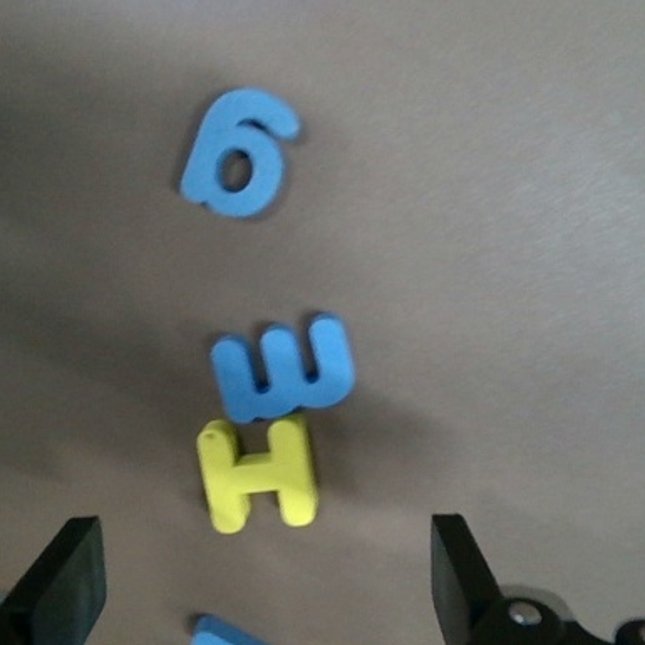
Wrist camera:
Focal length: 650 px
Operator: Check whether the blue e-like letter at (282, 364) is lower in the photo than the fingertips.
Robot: No.
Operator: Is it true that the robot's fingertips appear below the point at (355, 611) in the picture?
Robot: No.
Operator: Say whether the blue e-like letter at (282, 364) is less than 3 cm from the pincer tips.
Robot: No.
